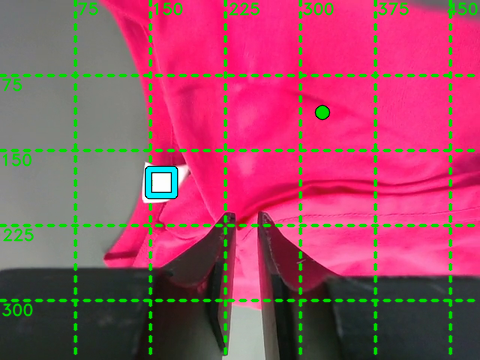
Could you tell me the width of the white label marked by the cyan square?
2.1 cm
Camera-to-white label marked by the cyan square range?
16.9 cm
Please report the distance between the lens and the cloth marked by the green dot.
14.9 cm
